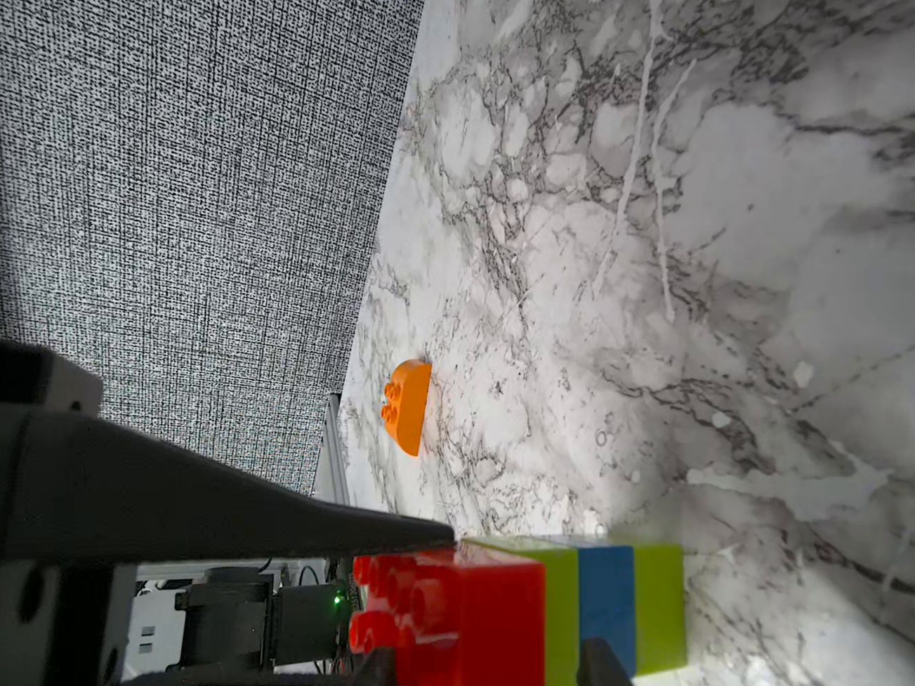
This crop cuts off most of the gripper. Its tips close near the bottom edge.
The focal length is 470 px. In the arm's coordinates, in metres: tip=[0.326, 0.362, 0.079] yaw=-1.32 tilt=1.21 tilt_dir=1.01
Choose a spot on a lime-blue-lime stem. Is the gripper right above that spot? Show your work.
Lime-blue-lime stem: at (607, 603)
Going straight down, the gripper lands at: (487, 675)
Error right in the picture ≈ -0.006 m, after correcting for the viewing angle (in raw pixels, the point is right of the landing spot)
Error up in the picture ≈ 0.011 m
Picture right, in the arm's axes = (cos(yaw), sin(yaw)) = (cos(-1.32), sin(-1.32)) = (0.248, -0.969)
Picture up, in the arm's axes = (-sin(yaw), cos(yaw)) = (0.969, 0.248)
Move = error right * picture right + error up * picture up = -0.006 * (0.248, -0.969) + 0.011 * (0.969, 0.248) = (0.009, 0.009) m
Target = tip + move = (0.326, 0.362) + (0.009, 0.009) = (0.335, 0.371) m
Distance to move = sqrt(0.009^2 + 0.009^2) = 0.013 m
Lined up (within 0.02 m)? 0.013 < 0.02, so yes
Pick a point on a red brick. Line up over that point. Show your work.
Red brick: at (485, 639)
Going straight down, the gripper lands at: (487, 675)
Error right in the picture ≈ 0.006 m
Error up in the picture ≈ 0.008 m
Picture right, in the arm's axes = (cos(yaw), sin(yaw)) = (cos(-1.32), sin(-1.32)) = (0.248, -0.969)
Picture up, in the arm's axes = (-sin(yaw), cos(yaw)) = (0.969, 0.248)
Move = error right * picture right + error up * picture up = 0.006 * (0.248, -0.969) + 0.008 * (0.969, 0.248) = (0.009, -0.004) m
Target = tip + move = (0.326, 0.362) + (0.009, -0.004) = (0.335, 0.358) m
Distance to move = sqrt(0.009^2 + (-0.004)^2) = 0.010 m
Already lined up (within 0.02 m)? 0.010 < 0.02, so yes
